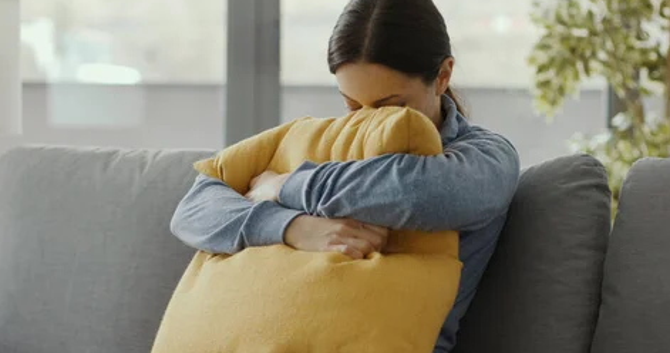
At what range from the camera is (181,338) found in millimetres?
1923

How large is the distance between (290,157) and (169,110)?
182 centimetres

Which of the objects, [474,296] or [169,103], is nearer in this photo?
[474,296]

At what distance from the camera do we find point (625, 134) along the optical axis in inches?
143

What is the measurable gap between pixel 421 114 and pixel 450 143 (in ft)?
0.49

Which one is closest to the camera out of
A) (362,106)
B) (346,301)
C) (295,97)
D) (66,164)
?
(346,301)

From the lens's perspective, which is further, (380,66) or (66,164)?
(66,164)

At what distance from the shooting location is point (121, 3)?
3.79m

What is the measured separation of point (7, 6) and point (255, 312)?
1.49 metres

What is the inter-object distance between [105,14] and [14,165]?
1258mm

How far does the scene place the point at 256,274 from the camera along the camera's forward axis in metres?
1.86

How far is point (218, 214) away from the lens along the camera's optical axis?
2.02 meters

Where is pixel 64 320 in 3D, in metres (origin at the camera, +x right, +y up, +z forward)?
(-0.53, -0.28, 2.41)

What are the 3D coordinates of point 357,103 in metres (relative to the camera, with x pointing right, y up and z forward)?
(0.04, 0.12, 2.08)

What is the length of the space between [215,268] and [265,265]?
0.13 meters

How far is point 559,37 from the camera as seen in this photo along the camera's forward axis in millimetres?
3560

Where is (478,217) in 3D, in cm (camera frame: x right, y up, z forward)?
(22, -6, 187)

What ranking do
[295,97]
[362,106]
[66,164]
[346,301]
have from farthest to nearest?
[295,97]
[66,164]
[362,106]
[346,301]

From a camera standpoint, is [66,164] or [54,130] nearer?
[66,164]

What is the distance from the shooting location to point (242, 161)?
6.95 ft

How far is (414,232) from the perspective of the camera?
72.8 inches

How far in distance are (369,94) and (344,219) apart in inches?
9.7

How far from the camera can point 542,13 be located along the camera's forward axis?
3.62m
